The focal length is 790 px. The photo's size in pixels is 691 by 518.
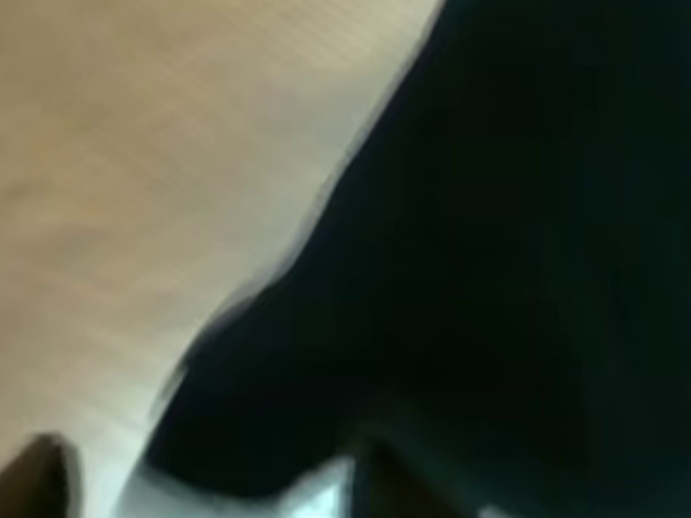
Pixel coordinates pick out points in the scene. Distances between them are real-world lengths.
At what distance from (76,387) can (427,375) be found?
13.3 cm

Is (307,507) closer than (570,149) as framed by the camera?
No

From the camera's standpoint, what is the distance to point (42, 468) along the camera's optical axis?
0.079 m

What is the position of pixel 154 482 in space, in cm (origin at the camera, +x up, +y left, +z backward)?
(-8.2, 7.1, -29.1)

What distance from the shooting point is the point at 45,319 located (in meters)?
0.292

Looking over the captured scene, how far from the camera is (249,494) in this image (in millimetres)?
281

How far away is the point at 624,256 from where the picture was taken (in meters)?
0.237

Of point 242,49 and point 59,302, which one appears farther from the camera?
point 59,302

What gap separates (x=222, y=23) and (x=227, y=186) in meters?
0.055

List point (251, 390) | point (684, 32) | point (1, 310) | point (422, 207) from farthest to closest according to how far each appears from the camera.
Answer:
point (1, 310) > point (251, 390) > point (422, 207) > point (684, 32)

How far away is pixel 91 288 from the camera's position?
284 mm

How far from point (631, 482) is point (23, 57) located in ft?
0.797

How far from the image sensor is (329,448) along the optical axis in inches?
10.52

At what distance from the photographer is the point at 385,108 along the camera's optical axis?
246mm

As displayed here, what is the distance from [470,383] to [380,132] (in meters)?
0.080

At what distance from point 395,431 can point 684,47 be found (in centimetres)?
13.8

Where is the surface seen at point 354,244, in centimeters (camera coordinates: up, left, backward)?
(0.5, -0.2, -25.4)

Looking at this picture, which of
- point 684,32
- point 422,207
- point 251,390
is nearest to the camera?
point 684,32

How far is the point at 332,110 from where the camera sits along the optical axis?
25.0 cm

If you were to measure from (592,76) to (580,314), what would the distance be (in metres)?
0.067

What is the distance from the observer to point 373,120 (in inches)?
9.75

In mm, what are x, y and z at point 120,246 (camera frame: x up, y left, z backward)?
(4, 82, -278)

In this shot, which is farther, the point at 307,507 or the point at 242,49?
the point at 307,507
